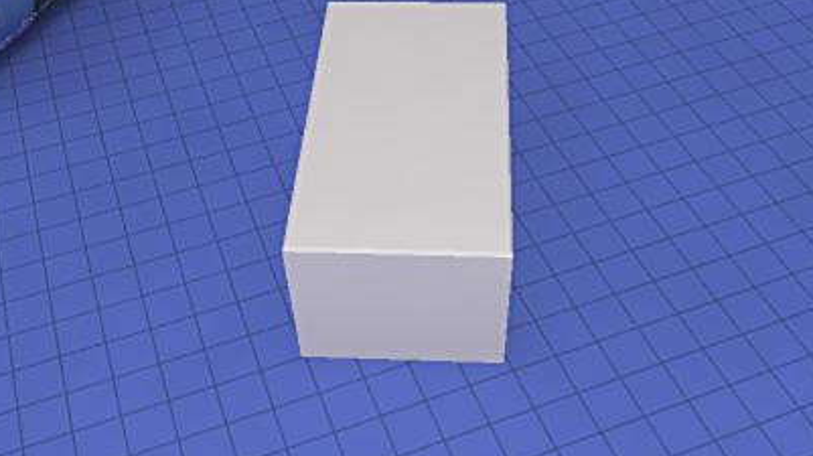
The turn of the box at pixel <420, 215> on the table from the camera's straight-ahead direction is 5°.
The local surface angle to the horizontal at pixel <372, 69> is 0°.
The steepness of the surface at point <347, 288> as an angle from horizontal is 90°.
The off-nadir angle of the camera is 42°.
